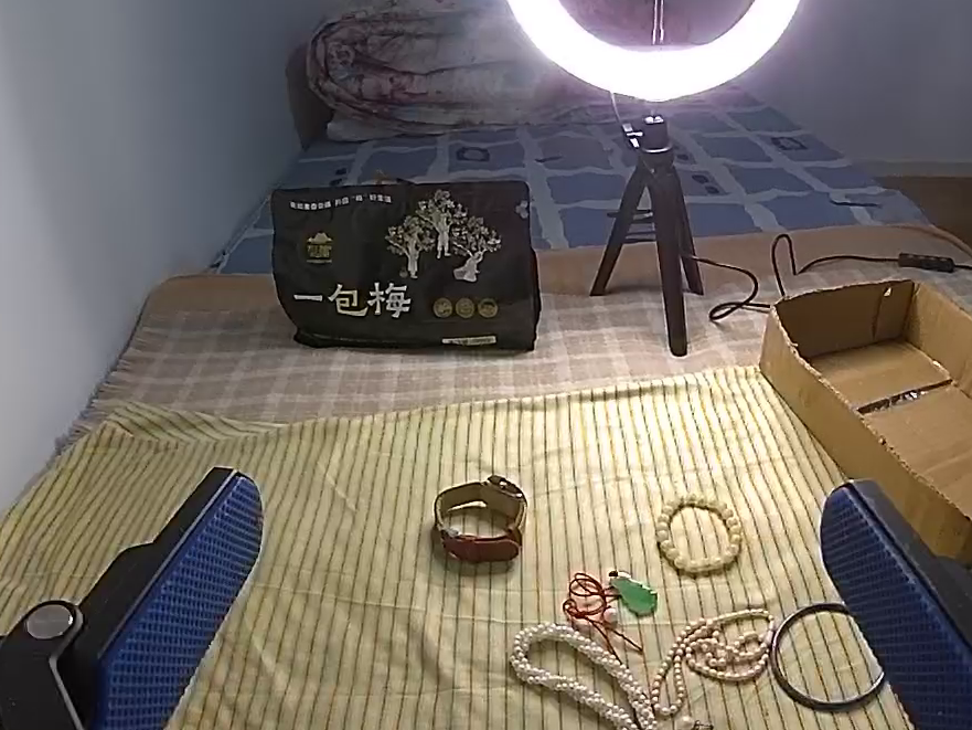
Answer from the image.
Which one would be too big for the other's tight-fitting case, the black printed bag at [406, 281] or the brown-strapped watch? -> the black printed bag
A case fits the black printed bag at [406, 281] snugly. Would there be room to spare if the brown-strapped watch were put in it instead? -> yes
